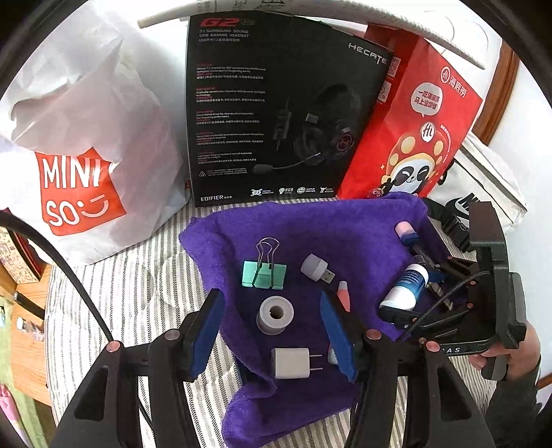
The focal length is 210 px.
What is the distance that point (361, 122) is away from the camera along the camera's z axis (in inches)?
8.32

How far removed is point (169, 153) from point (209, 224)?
0.083m

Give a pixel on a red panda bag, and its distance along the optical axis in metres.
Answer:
(421, 131), 0.214 metres

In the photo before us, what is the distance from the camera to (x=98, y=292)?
0.173 meters

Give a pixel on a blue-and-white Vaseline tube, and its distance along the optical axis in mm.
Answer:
(407, 285), 200 mm

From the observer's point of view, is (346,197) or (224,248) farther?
(346,197)

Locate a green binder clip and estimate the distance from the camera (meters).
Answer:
[264,274], 0.202 meters

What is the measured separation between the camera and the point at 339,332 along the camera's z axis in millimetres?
81

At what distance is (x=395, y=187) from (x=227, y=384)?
0.348 m

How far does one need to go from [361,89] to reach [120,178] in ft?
0.801

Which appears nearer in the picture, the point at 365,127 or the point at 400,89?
the point at 400,89

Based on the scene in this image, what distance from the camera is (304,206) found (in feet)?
0.793

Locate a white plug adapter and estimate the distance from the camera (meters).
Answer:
(291, 362), 0.147 meters

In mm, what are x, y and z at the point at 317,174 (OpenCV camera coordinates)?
(61, -86, 269)

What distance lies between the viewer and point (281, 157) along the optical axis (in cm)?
23.2

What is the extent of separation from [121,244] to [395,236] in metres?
0.364

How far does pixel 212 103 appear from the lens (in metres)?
0.159

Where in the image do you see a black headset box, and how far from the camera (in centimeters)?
[276,113], 18.5 centimeters

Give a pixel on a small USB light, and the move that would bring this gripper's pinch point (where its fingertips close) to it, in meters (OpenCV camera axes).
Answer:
[315, 266], offset (0.045, -0.006, 0.079)

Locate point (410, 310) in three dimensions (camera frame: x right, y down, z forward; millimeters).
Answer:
(151, 78, 184)

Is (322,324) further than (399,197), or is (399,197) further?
(399,197)

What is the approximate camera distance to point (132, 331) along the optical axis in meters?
0.162

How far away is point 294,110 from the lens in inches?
7.30
